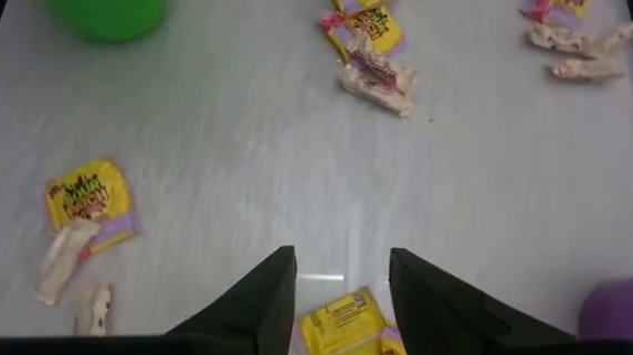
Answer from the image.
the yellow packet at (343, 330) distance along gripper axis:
0.153 meters
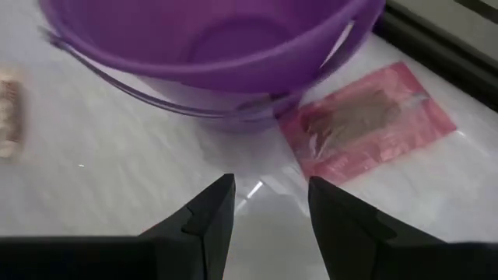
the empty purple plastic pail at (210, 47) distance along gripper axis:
0.131 meters
